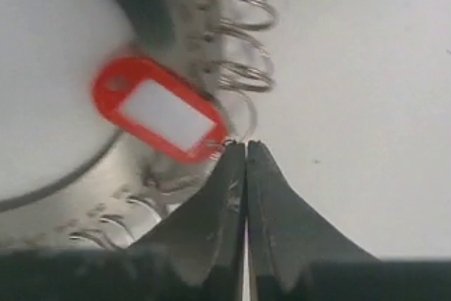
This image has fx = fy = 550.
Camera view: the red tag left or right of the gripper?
Left.
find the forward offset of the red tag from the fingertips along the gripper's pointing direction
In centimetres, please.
Approximately 1.8 cm.
